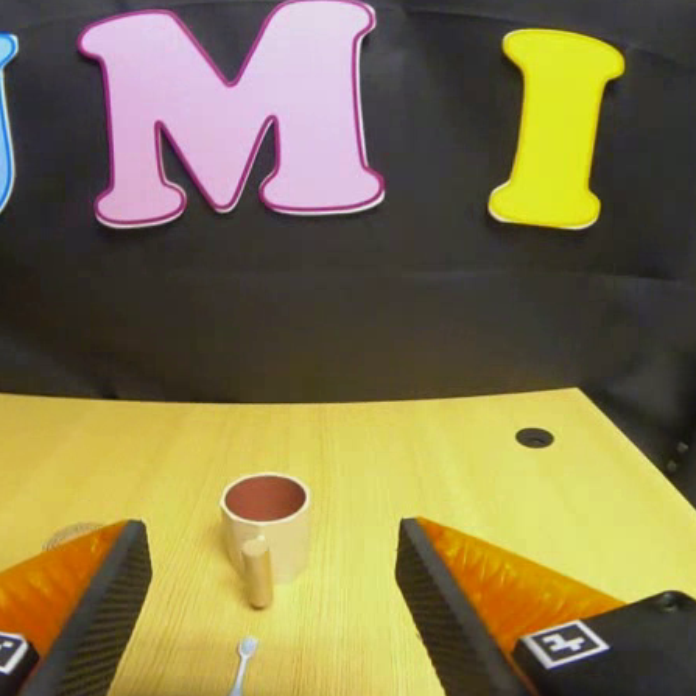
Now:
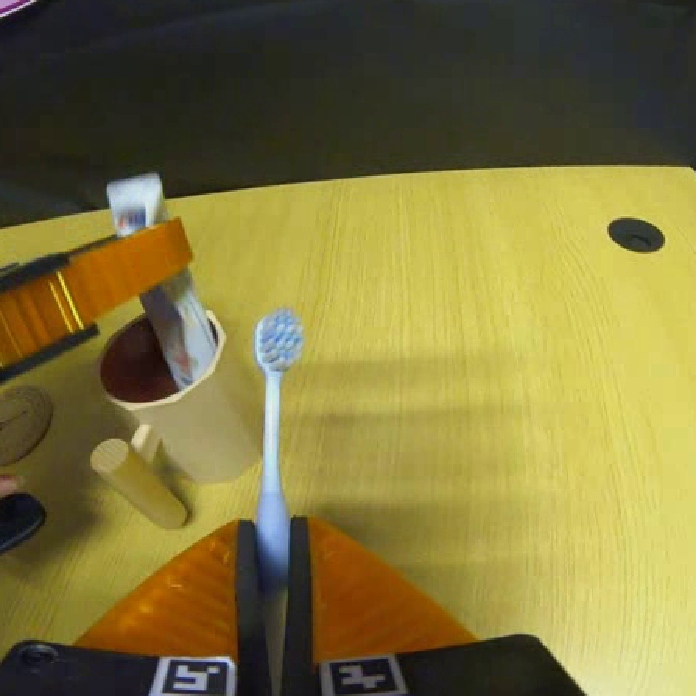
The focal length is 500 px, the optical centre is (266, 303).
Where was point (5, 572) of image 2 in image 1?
hidden
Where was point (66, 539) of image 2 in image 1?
hidden
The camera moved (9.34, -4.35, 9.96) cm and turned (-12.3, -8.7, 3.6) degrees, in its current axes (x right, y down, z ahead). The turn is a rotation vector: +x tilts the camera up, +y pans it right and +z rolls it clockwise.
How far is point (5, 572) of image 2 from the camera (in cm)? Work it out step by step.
Match in image 1: hidden, so can't triangulate
Depth by eye ~ 25.9 cm
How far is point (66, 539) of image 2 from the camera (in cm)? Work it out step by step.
Match in image 1: hidden, so can't triangulate
Depth by eye ~ 27.5 cm
